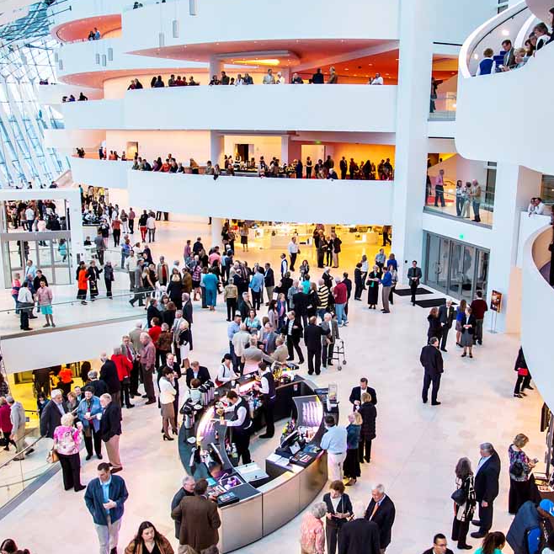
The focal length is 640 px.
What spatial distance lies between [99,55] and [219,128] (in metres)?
12.3

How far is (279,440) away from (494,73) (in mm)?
7478

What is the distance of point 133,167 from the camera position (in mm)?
27927

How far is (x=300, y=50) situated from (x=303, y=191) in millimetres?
6564

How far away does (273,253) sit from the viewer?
25.8 m

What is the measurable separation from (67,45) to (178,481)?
31872 mm

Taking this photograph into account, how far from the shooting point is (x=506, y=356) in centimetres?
1512

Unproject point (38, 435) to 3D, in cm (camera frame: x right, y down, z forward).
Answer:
(-408, 271, 1085)

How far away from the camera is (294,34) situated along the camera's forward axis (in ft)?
72.2

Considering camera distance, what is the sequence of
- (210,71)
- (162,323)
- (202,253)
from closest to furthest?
(162,323) < (202,253) < (210,71)

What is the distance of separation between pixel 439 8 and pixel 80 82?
1037 inches

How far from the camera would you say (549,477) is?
8788mm

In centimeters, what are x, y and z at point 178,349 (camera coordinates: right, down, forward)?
(-213, 157, 1386)

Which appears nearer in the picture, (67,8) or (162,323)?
(162,323)

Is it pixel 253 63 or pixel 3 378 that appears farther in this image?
pixel 253 63

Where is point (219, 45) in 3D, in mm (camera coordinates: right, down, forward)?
(-2192, -8777, 24051)

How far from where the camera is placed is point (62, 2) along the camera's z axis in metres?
38.8

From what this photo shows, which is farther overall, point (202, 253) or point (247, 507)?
point (202, 253)

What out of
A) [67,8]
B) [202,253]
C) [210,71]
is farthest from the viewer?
[67,8]

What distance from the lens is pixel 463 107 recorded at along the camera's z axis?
43.0ft

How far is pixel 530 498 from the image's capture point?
8.05m

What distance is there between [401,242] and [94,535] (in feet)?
51.7

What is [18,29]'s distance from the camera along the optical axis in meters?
49.5
